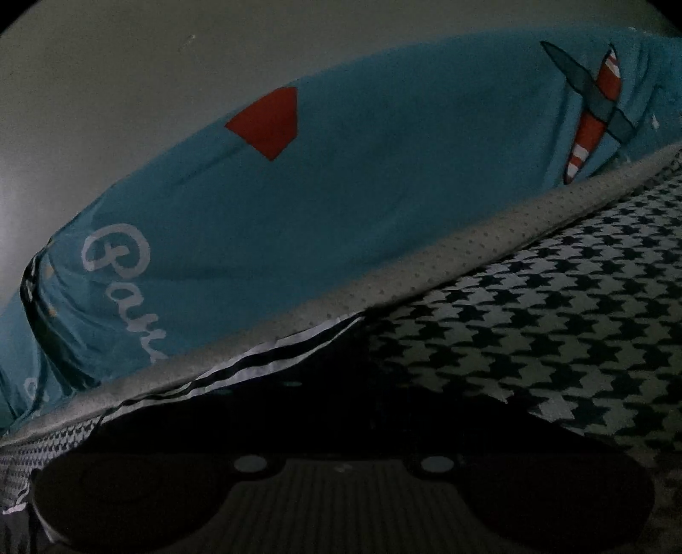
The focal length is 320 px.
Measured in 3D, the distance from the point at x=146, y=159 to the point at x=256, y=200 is 185 millimeters.
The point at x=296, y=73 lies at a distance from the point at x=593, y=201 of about 298 millimeters.
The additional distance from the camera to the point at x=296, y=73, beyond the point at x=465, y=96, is 62 millimeters.
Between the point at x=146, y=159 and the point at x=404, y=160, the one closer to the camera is the point at x=404, y=160.
